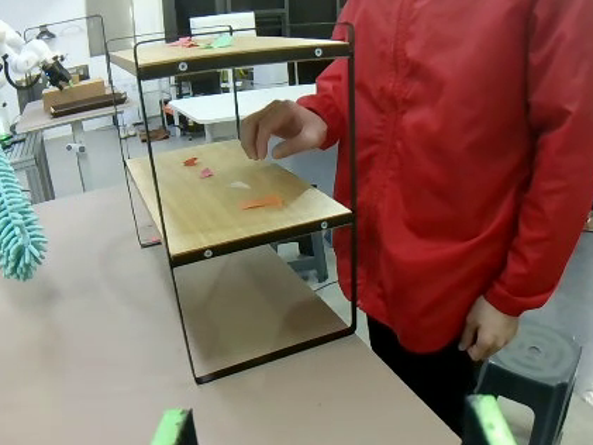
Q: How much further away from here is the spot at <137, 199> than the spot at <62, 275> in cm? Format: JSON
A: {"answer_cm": 31.3}
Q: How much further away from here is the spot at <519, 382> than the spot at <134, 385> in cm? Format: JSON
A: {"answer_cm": 57.6}
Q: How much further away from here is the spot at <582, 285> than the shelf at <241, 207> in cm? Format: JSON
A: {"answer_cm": 150.0}
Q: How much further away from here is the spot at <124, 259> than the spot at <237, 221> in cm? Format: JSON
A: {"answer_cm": 28.8}
